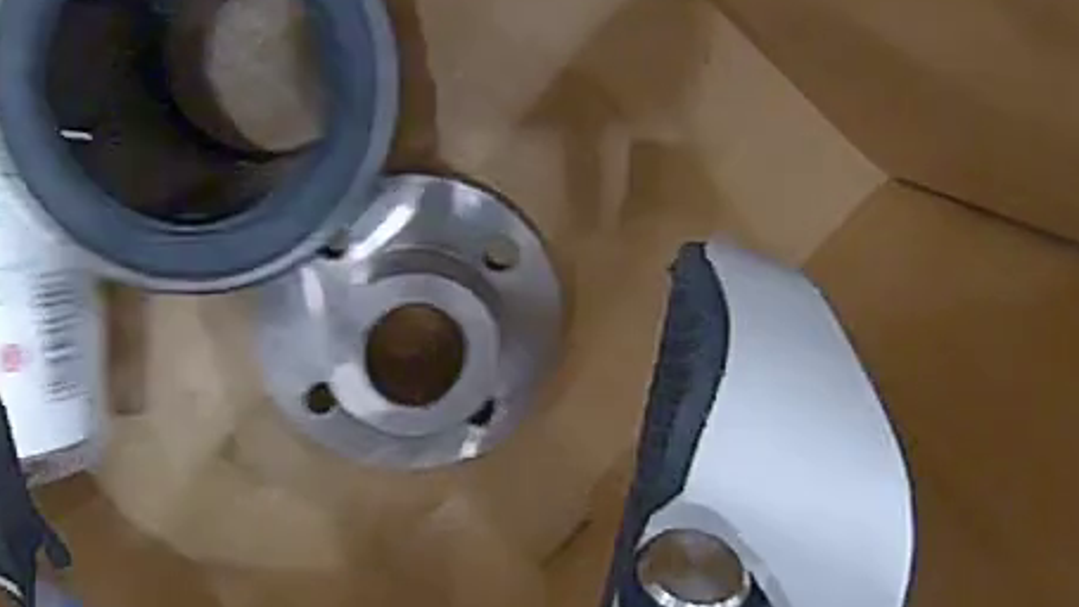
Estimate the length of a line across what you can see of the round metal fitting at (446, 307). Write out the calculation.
Physical size: about 5.6 cm
Edges: (299, 430), (536, 233)
Apparent size = sqrt((536 - 299)^2 + (430 - 233)^2) = 308 px
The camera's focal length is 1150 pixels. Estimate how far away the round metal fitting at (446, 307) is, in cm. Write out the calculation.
Distance from the camera = focal length * physical size / apparent size = 1150 * 5.6 / 308 = 20.9 cm
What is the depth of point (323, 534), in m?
0.229
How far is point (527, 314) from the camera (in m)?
0.208
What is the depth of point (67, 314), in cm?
18.9
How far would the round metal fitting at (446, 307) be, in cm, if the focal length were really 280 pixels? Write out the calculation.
Distance from the camera = focal length * physical size / apparent size = 280 * 5.6 / 308 = 5.1 cm
